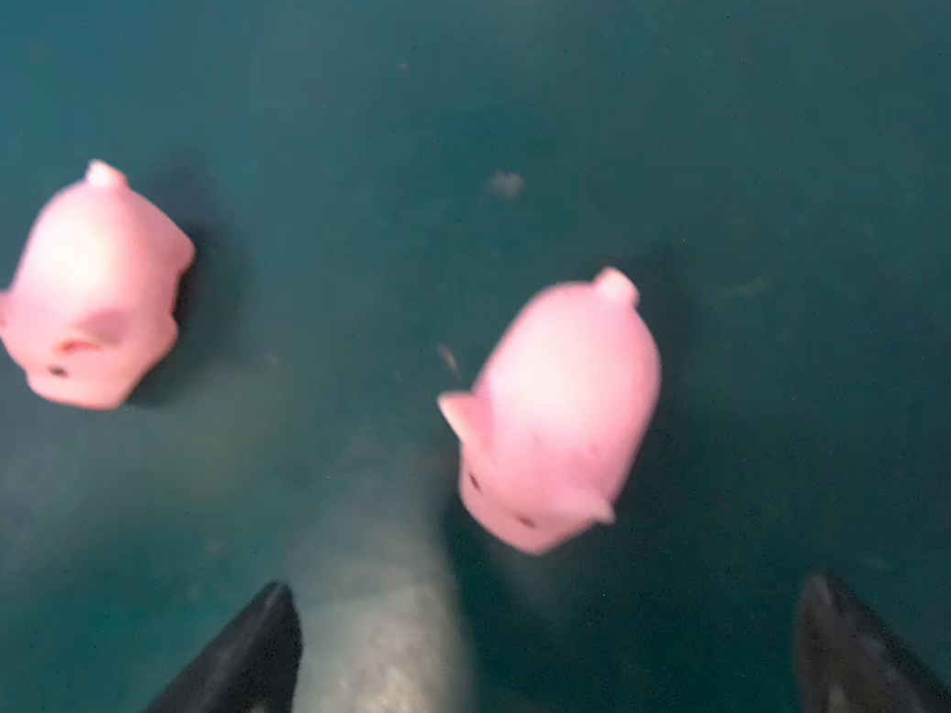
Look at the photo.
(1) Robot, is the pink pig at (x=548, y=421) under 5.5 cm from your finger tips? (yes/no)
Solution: Yes
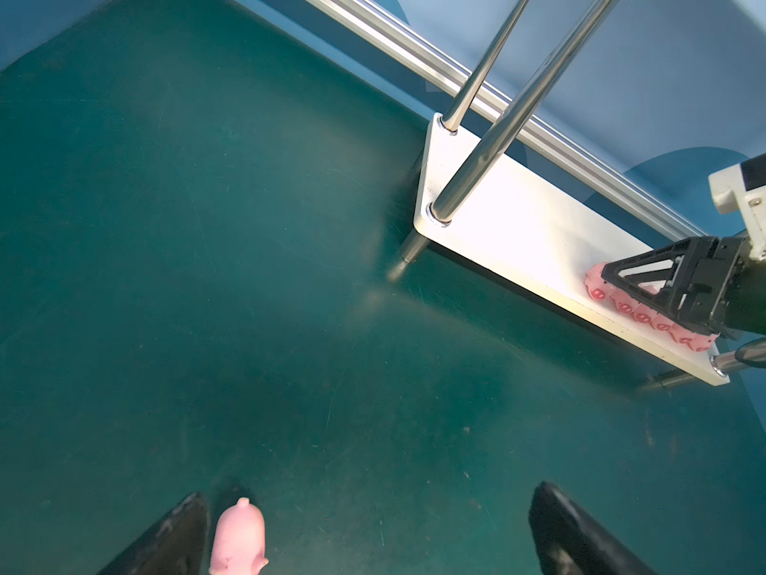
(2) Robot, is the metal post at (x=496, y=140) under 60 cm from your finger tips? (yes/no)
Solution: Yes
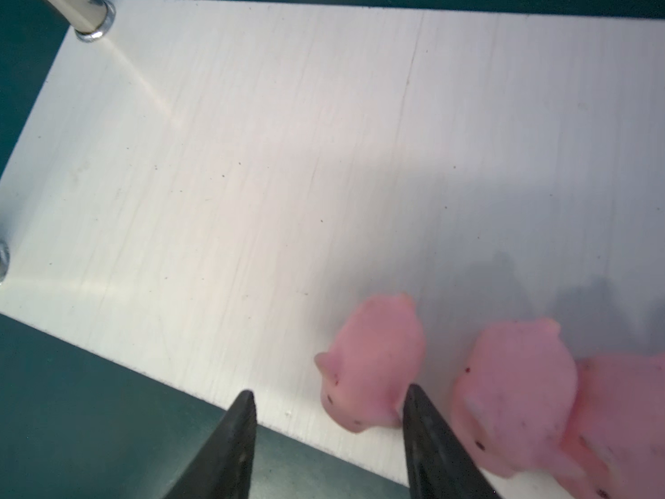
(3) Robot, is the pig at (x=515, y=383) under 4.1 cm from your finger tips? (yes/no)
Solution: No
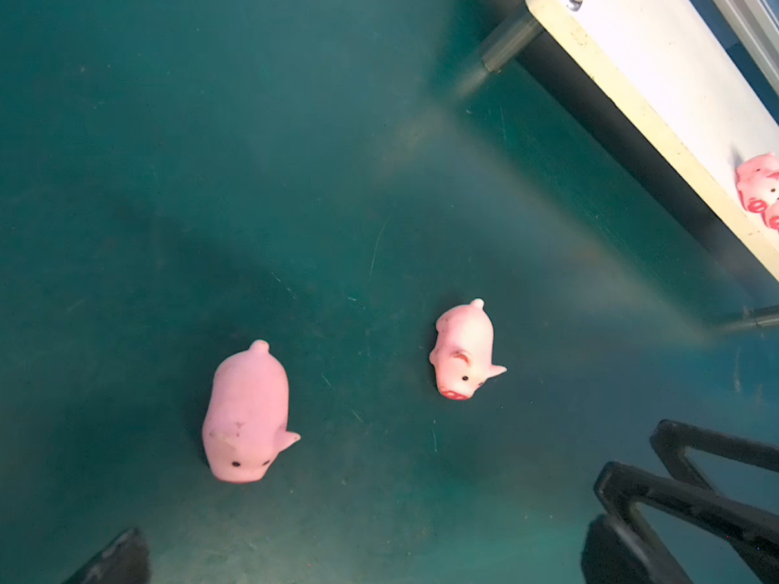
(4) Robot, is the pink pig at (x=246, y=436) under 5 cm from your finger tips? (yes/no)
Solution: No
